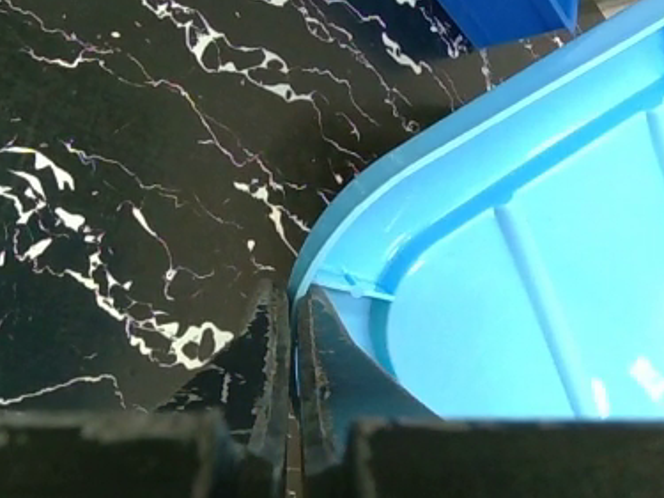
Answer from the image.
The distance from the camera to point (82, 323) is 309 mm.
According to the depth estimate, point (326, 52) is 448 mm from the camera.
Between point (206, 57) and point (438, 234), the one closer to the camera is point (438, 234).
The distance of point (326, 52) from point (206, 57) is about 104 mm.
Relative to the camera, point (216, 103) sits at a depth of 374 mm.
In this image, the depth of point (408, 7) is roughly 526 mm.
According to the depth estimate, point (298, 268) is 136 mm from the camera.
